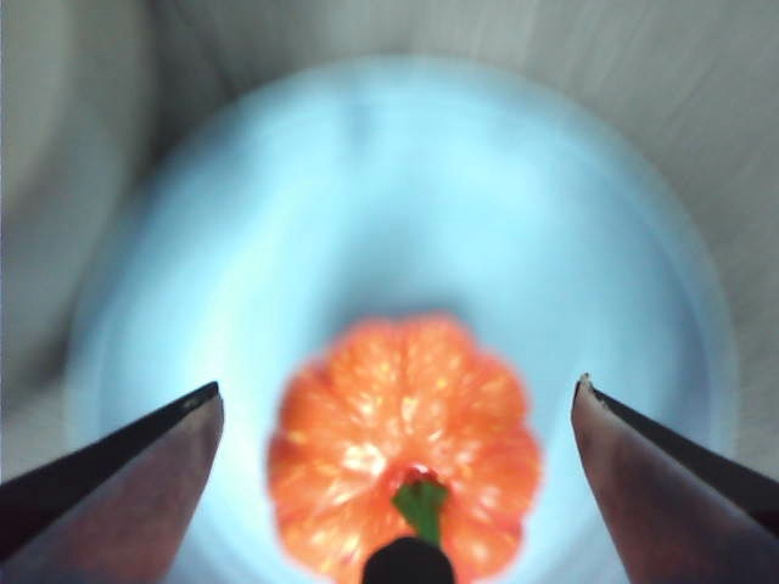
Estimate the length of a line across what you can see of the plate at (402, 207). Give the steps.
Actual size: about 22.4 cm
Opposite edges: (77, 320), (729, 320)
Size in the image = 729 - 77 = 652 px
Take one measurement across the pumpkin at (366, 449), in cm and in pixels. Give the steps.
Actual size: about 7.0 cm
Opposite edges: (269, 449), (539, 449)
Size in the image = 539 - 269 = 270 px
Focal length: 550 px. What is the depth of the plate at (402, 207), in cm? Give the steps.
Distance = focal length * actual size / size in the image = 550 * 22.4 / 652 = 18.9 cm
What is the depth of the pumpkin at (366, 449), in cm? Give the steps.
Distance = focal length * actual size / size in the image = 550 * 7.0 / 270 = 14.3 cm
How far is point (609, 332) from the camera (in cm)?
19.4
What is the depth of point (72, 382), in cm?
19.5
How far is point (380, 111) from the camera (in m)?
0.180
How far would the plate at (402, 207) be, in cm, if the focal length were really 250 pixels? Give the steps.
Distance = focal length * actual size / size in the image = 250 * 22.4 / 652 = 8.6 cm
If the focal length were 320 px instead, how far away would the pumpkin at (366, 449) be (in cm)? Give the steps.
Distance = focal length * actual size / size in the image = 320 * 7.0 / 270 = 8.3 cm
